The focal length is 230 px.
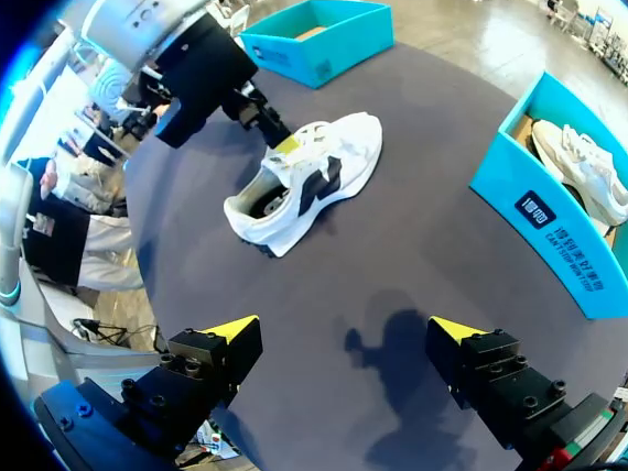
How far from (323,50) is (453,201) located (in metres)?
0.425

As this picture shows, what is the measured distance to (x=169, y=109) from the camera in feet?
0.554

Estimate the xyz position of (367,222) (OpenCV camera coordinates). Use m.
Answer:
(0.082, -0.020, 0.348)

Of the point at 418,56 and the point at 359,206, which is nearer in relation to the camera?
the point at 359,206

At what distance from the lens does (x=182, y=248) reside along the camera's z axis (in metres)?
0.451

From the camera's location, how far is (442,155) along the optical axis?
34.3cm

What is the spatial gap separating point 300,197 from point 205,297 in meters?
0.269

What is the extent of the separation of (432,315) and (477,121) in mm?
389

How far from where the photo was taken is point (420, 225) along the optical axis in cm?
32.3

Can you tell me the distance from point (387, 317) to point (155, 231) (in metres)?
0.568

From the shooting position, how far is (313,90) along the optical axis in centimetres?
48.2

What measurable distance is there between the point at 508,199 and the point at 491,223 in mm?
52

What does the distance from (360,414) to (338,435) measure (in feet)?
0.186

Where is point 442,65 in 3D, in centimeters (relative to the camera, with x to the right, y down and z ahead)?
(31.3, -44.9, 41.1)

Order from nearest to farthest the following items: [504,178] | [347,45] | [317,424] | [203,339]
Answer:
[203,339] < [504,178] < [317,424] < [347,45]

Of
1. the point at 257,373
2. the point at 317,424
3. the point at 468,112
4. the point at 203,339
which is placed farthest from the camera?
the point at 468,112

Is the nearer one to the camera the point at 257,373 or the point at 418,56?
the point at 257,373

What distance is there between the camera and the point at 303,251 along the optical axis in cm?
36.5

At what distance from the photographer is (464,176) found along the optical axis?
0.321 m

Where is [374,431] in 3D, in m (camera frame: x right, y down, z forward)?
(0.078, 0.298, 0.248)

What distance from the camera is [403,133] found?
37.7 centimetres

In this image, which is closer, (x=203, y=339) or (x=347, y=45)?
(x=203, y=339)

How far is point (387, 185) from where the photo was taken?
0.357m
